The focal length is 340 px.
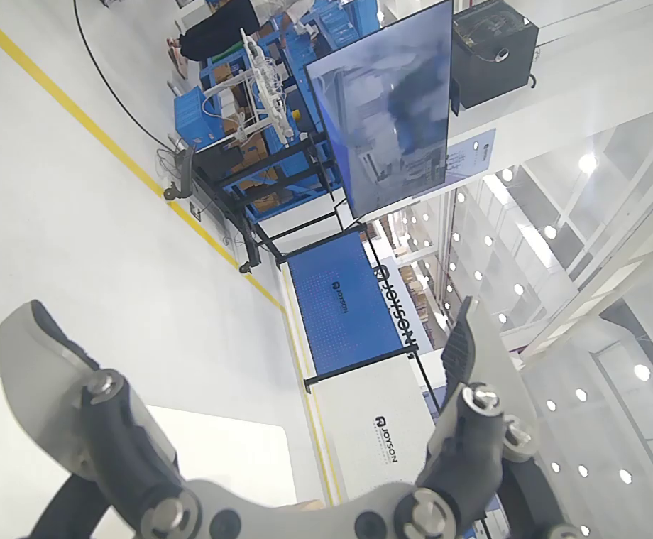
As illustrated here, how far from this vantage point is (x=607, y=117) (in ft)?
11.661

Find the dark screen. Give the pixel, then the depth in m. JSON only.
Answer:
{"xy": [390, 120], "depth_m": 2.239}

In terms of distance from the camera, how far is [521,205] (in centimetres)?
565.1

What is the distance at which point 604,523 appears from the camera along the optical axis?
16.792ft

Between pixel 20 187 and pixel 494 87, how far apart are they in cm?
374.7

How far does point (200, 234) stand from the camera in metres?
2.314

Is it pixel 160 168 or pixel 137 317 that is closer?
pixel 137 317

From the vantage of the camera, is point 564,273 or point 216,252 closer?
point 216,252

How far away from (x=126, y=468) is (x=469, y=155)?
4.022 metres

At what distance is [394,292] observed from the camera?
361.5 cm

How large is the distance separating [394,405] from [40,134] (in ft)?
10.006

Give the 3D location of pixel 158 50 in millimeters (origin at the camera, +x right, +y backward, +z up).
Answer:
(-1411, -2787, 1856)

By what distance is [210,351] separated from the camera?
1.844m

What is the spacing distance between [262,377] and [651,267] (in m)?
4.913

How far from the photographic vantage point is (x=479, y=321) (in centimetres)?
11.1

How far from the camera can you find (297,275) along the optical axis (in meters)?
3.997

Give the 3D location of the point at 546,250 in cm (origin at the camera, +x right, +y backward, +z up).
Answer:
(337.4, -540.5, 29.3)

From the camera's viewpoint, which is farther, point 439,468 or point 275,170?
point 275,170
